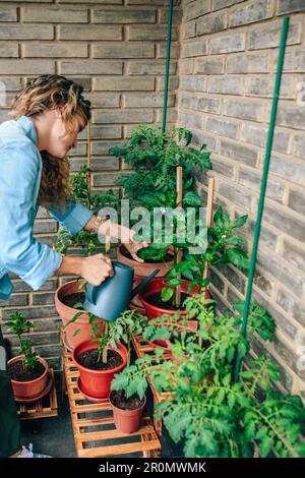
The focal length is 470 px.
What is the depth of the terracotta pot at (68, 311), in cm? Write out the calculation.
Opposite edges: (60, 285), (88, 341)
Real size ≈ 26.2 cm
Apparent size = sqrt((88 - 60)^2 + (341 - 285)^2) = 63 px
Distance = focal length * real size / apparent size = 470 * 26.2 / 63 = 195.5 cm
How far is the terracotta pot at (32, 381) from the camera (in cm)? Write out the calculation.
Opposite edges: (23, 355), (23, 400)
Real size ≈ 22.2 cm
Apparent size = 400 - 355 = 45 px
Distance = focal length * real size / apparent size = 470 * 22.2 / 45 = 231.9 cm
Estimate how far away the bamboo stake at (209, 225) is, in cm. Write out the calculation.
Opposite edges: (212, 177), (205, 279)
Real size ≈ 32.6 cm
Apparent size = sqrt((212 - 205)^2 + (279 - 177)^2) = 102 px
Distance = focal length * real size / apparent size = 470 * 32.6 / 102 = 150.2 cm
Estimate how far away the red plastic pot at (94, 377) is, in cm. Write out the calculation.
Opposite edges: (96, 342), (96, 398)
Real size ≈ 21.4 cm
Apparent size = 398 - 342 = 56 px
Distance = focal length * real size / apparent size = 470 * 21.4 / 56 = 179.6 cm
